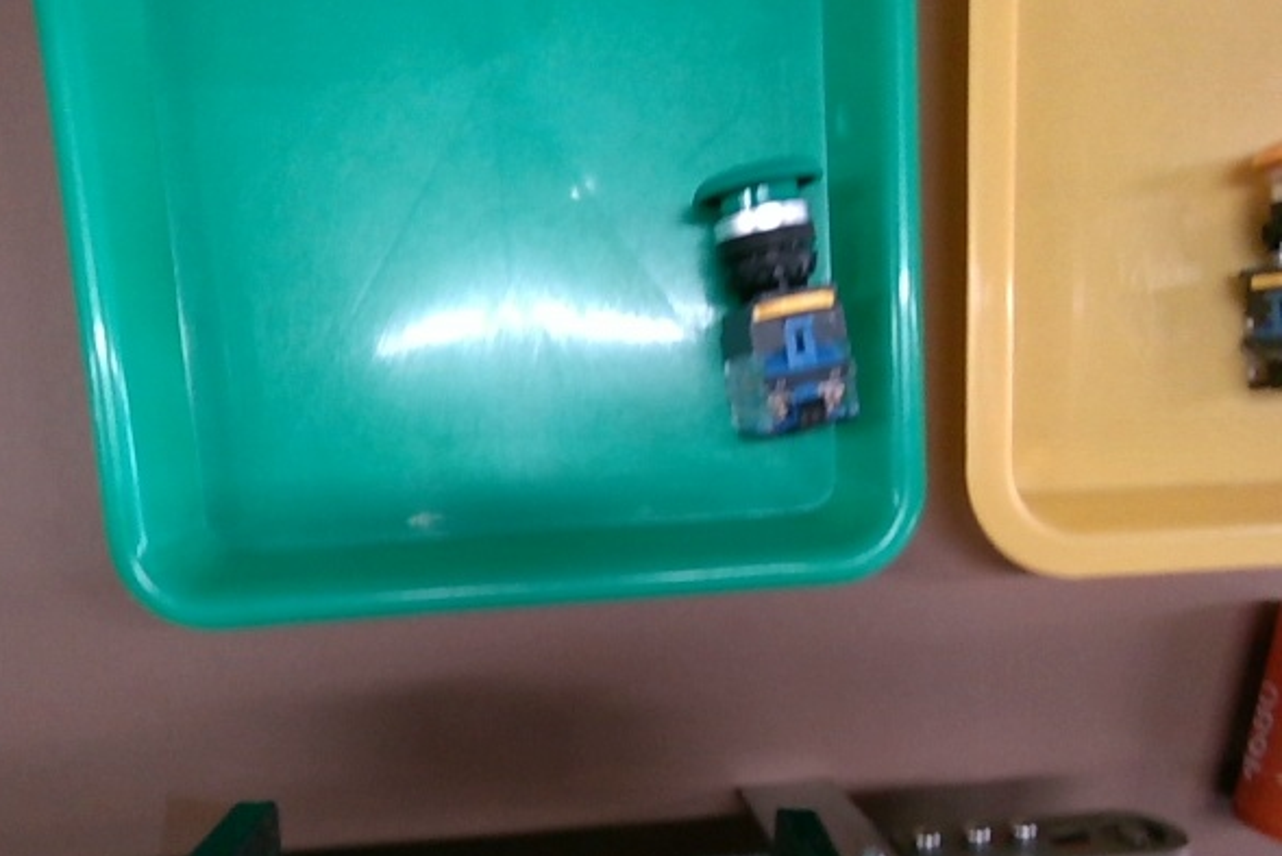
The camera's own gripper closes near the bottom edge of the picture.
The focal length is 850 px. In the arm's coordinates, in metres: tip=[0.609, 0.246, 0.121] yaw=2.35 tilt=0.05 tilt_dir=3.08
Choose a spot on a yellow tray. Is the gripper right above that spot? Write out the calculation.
Yellow tray: pixel (1124, 449)
Going straight down, the gripper lands at: (543, 667)
Error right in the image ≈ 0.202 m
Error up in the image ≈ 0.073 m
Image right, in the arm's axes = (cos(yaw), sin(yaw)) = (cos(2.35), sin(2.35)) = (-0.703, 0.711)
Image up, in the arm's axes = (-sin(yaw), cos(yaw)) = (-0.711, -0.703)
Move = error right · image right + error up · image up = 0.202 · (-0.703, 0.711) + 0.073 · (-0.711, -0.703) = (-0.194, 0.092) m
Target = tip + move = (0.609, 0.246) + (-0.194, 0.092) = (0.415, 0.338) m
Length of the move = √((-0.194)² + 0.092²) = 0.215 m
Lined up (within 0.02 m)? 0.215 ≥ 0.02, so no
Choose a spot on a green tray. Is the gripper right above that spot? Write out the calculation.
Green tray: pixel (399, 303)
Going straight down, the gripper lands at: (543, 667)
Error right in the image ≈ -0.045 m
Error up in the image ≈ 0.123 m
Image right, in the arm's axes = (cos(yaw), sin(yaw)) = (cos(2.35), sin(2.35)) = (-0.703, 0.711)
Image up, in the arm's axes = (-sin(yaw), cos(yaw)) = (-0.711, -0.703)
Move = error right · image right + error up · image up = -0.045 · (-0.703, 0.711) + 0.123 · (-0.711, -0.703) = (-0.056, -0.118) m
Target = tip + move = (0.609, 0.246) + (-0.056, -0.118) = (0.553, 0.128) m
Length of the move = √((-0.056)² + (-0.118)²) = 0.131 m
Lined up (within 0.02 m)? 0.131 ≥ 0.02, so no
